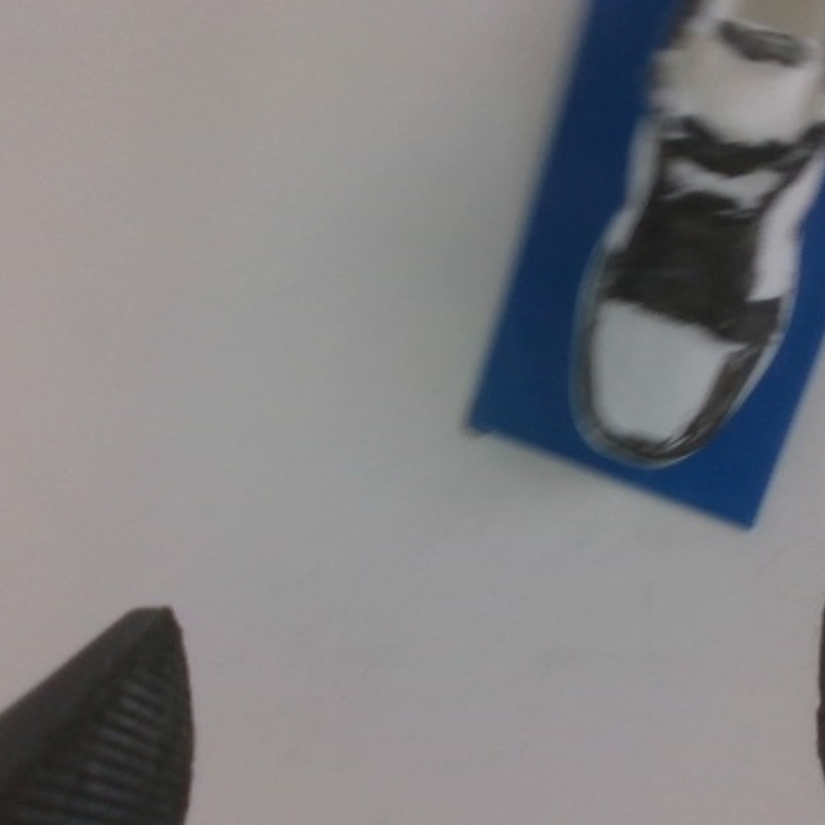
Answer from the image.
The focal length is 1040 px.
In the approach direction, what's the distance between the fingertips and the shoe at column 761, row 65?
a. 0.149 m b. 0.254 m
a
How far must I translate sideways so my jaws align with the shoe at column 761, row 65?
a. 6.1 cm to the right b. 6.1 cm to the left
a
